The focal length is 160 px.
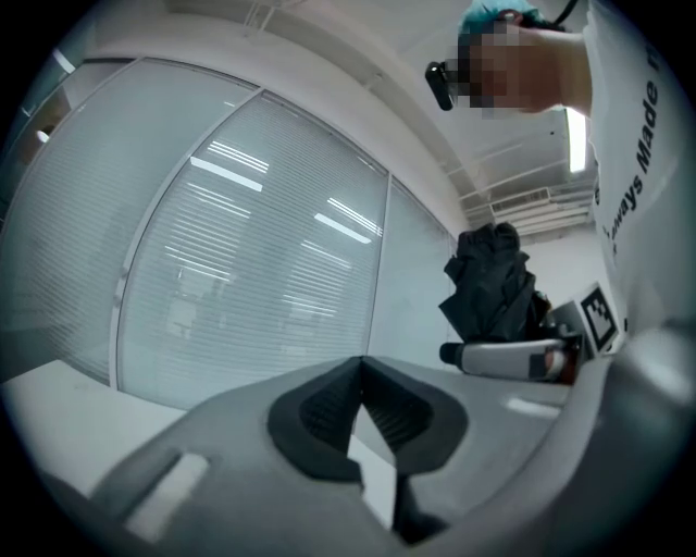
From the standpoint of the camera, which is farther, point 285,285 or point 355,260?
point 355,260

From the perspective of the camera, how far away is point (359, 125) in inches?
51.70

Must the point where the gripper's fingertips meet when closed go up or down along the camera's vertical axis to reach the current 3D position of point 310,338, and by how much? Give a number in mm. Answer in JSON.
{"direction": "down", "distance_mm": 283}

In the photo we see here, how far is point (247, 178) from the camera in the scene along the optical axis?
0.735 metres

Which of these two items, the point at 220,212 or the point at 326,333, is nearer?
the point at 220,212

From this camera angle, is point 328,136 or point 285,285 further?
point 328,136

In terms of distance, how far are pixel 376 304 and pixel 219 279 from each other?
95.9cm

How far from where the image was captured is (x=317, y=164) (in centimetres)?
100.0

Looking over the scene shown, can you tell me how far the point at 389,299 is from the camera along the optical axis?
48.59 inches

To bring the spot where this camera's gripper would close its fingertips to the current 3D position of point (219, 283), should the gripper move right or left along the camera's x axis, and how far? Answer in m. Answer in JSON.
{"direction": "left", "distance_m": 0.609}

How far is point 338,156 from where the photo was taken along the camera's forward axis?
3.691 feet

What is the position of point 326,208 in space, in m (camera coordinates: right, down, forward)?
(-0.151, -0.451, 1.010)

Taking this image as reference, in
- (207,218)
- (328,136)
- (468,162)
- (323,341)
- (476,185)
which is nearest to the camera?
(207,218)

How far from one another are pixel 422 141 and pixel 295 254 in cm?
291.0

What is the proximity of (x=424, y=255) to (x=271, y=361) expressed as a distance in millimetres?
1625

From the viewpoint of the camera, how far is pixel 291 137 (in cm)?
90.3

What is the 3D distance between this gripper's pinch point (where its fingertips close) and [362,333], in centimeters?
100.7

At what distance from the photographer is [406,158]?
5.714ft

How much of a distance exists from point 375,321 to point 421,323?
24.21 inches

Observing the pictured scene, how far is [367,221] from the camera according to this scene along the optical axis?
1.202 m

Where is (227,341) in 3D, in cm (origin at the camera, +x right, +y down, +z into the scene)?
(-56.2, 29.1, 62.5)

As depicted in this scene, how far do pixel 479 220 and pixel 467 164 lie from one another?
1396mm

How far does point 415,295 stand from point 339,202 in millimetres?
1032

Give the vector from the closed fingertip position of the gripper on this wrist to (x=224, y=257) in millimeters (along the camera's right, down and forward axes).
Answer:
(-598, -150, 549)

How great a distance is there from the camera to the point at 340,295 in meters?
1.000

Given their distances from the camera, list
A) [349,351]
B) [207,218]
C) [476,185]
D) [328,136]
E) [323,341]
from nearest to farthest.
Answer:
[207,218]
[323,341]
[349,351]
[328,136]
[476,185]

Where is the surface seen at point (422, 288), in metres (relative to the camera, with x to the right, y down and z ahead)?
(0.707, 0.108, 1.526)
